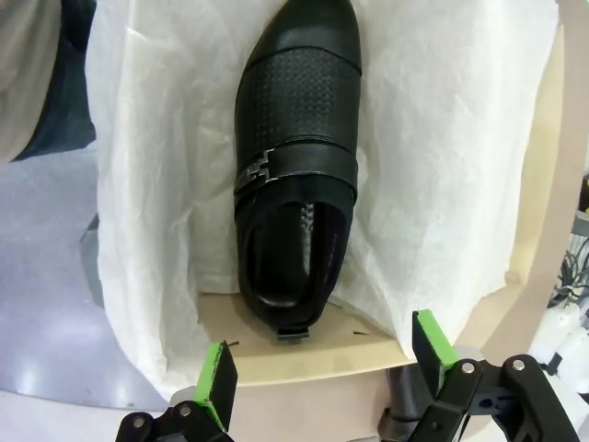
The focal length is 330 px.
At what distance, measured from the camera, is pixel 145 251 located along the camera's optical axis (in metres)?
0.16

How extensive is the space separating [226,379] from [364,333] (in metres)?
0.18

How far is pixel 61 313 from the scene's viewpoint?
1.16 m

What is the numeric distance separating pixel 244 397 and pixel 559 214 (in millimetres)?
499

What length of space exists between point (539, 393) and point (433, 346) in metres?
0.04

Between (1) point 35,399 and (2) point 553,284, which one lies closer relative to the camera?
(2) point 553,284

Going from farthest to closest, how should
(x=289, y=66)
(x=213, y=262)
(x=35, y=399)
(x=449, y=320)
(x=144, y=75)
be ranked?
(x=35, y=399), (x=213, y=262), (x=449, y=320), (x=289, y=66), (x=144, y=75)

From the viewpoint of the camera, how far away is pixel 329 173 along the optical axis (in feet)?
0.64

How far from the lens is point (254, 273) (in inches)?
9.14

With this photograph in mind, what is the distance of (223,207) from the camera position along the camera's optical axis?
285mm

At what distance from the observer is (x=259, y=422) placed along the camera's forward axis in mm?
401

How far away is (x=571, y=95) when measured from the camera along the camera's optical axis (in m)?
0.31

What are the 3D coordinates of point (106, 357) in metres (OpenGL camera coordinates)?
(-0.889, -0.541, -1.272)

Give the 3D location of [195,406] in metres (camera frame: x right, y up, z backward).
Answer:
(-0.032, -0.050, -0.087)

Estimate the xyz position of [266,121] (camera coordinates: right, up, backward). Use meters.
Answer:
(-0.022, 0.074, -0.199)

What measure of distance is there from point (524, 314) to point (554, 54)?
0.38 metres

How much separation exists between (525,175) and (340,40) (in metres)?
0.28

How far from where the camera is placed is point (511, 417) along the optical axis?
0.255 ft

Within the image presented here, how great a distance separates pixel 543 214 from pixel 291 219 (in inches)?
12.27

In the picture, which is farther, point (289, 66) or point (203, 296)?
point (203, 296)

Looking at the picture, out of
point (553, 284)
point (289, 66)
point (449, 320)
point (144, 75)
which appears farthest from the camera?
point (553, 284)

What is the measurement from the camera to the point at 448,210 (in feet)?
0.68

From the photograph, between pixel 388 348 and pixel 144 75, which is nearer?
pixel 144 75
